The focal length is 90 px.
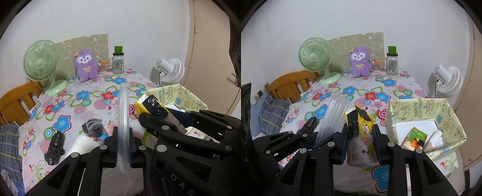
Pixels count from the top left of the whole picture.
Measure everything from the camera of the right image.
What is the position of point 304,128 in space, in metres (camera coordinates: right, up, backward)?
(-0.202, -0.092, -0.284)

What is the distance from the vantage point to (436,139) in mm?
186

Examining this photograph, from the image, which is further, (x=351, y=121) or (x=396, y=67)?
(x=396, y=67)

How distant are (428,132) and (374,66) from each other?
20.33 inches

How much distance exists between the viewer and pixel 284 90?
2.583ft

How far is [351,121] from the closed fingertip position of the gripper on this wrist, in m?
0.030

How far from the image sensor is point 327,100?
440mm

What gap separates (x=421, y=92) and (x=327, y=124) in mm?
456

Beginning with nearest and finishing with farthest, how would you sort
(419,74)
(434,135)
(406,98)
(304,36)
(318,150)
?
(318,150) < (434,135) < (406,98) < (304,36) < (419,74)

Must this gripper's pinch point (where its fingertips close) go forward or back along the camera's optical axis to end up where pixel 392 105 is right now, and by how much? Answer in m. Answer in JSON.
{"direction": "forward", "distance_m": 0.098}

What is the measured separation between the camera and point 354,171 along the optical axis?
0.192 meters

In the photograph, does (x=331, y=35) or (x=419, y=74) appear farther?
(x=419, y=74)

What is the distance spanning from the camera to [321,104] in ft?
1.398

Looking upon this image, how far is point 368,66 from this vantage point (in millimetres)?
564

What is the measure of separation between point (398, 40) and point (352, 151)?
72.4 cm

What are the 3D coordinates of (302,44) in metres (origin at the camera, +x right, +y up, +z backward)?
(-0.325, 0.328, -0.366)

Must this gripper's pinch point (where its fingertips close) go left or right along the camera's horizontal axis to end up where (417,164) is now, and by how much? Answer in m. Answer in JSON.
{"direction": "right", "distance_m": 0.042}

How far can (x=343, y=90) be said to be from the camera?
19.25 inches

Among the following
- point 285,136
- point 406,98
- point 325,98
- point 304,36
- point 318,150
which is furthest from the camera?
point 304,36

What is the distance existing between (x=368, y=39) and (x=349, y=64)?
24.7cm

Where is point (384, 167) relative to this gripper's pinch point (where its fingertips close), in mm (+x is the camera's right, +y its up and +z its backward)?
(59, -125, -60)

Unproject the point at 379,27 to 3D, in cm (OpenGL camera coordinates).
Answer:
(12.7, 52.2, -47.4)

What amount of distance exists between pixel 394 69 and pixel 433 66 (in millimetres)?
461

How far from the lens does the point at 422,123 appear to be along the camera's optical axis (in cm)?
25.5

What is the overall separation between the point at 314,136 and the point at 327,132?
0.019 metres

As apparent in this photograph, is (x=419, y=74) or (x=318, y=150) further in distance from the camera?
(x=419, y=74)

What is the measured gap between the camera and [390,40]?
20.99 inches
